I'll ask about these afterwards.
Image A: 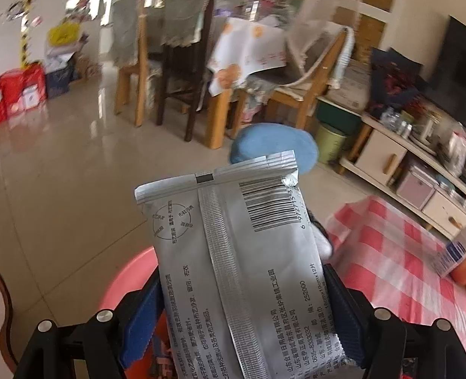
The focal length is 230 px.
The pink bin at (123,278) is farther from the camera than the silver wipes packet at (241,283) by 8.6 cm.
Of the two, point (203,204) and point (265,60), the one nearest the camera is point (203,204).
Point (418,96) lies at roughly 103.2 cm from the camera.
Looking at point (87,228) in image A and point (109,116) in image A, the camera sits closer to point (87,228) in image A.
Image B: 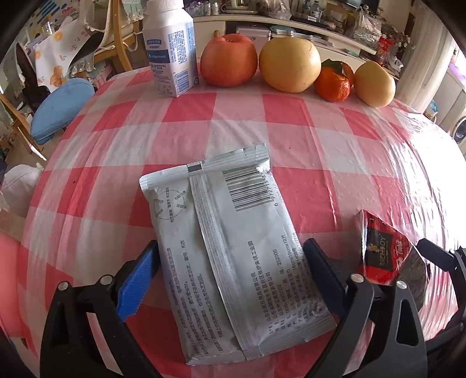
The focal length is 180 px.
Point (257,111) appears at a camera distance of 18.0 cm.
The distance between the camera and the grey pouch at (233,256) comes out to 9.2 cm.
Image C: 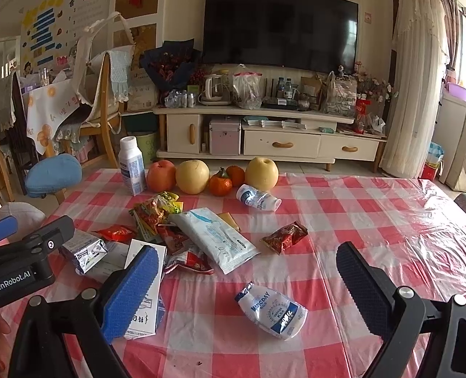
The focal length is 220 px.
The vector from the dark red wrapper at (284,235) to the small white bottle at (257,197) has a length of 13.0 cm.
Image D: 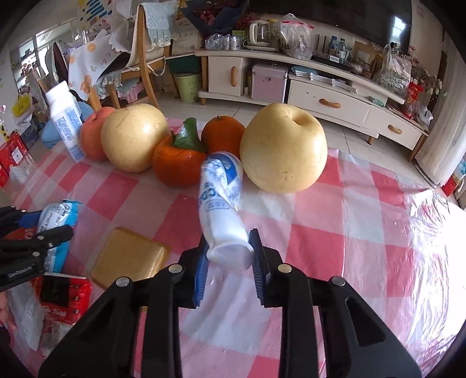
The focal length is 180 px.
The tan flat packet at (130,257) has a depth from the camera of 11.9 cm.
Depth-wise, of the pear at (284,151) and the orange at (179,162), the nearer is the pear.
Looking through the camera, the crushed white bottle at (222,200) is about 11.0 cm away.
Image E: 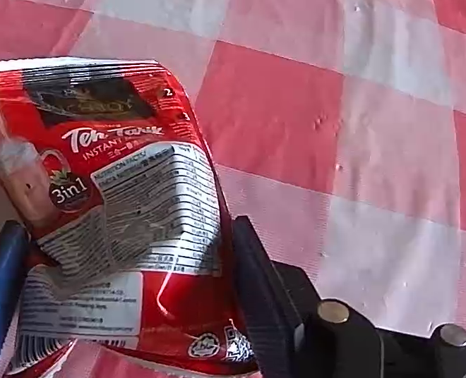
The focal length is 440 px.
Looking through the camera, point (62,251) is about 10.5 cm away.
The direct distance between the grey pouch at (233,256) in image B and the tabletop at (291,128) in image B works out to 13.9 cm.
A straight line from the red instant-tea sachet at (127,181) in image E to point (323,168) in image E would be 7.4 cm long.
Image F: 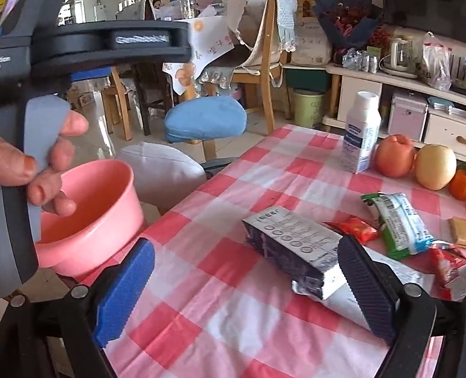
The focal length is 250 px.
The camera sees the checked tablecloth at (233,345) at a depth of 19.6 cm.
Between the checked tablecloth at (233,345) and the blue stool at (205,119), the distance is 65.3 cm.
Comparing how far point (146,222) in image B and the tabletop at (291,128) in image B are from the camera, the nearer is point (146,222) in image B.
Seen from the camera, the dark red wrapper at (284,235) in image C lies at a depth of 36.4 cm.
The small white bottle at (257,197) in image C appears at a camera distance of 47.3 cm.
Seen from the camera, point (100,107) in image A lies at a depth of 168.5 cm.
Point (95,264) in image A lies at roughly 67.9 cm from the camera.
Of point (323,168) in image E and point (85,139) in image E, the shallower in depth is point (85,139) in image E.
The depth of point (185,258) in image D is 8.9 cm.
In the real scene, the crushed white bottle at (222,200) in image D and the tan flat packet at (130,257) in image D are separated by 9.0 cm, point to point.
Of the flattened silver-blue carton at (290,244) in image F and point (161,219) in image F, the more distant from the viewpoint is point (161,219) in image F.
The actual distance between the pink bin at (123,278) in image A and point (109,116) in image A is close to 175.2 cm.
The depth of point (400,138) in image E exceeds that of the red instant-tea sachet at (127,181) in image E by 5.4 cm.
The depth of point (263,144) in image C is 152.6 cm.
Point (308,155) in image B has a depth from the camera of 15.2 cm.
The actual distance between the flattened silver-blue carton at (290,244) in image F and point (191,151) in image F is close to 131.2 cm.
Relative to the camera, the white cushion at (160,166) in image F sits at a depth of 48.2 cm.
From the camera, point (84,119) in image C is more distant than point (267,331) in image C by 101.2 cm.
